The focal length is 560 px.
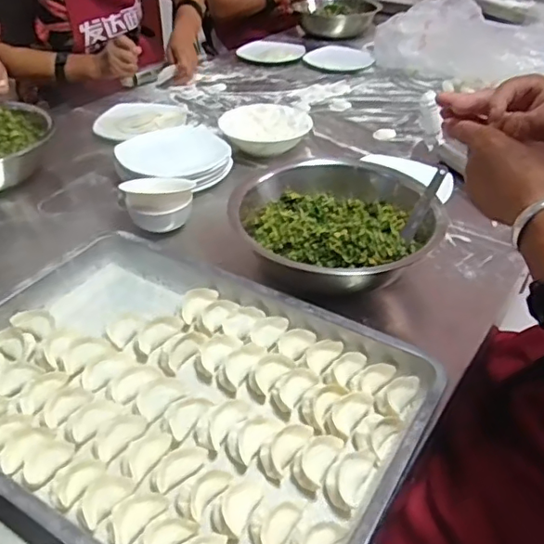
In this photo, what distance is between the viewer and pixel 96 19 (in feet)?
4.734

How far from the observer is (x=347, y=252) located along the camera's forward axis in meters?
0.705

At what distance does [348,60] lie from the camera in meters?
1.548

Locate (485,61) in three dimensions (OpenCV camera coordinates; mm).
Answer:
(510, -501, 1341)

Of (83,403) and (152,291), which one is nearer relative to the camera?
(83,403)

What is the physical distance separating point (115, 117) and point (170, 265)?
0.581 metres

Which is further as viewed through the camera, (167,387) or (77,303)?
(77,303)

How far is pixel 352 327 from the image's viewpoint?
627mm

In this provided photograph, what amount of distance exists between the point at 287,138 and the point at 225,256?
356 millimetres

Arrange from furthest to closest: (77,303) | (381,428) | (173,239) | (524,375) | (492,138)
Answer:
(173,239)
(77,303)
(524,375)
(381,428)
(492,138)

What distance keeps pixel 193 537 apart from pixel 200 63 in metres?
1.285

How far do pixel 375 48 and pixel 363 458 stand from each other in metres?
1.321

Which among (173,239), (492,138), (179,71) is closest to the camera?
(492,138)

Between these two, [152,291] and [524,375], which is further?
[152,291]

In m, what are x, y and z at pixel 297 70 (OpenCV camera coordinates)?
(0.068, -0.538, 1.500)

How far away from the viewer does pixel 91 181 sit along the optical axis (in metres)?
1.000

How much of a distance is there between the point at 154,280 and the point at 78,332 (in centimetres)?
13.6

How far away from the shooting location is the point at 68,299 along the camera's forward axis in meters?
0.727

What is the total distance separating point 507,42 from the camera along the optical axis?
1.408 metres

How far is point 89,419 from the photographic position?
0.561 metres

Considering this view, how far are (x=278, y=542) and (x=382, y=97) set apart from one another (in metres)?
1.120

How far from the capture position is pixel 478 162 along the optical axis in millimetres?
510

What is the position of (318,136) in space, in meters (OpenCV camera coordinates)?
(0.096, -0.279, 1.156)
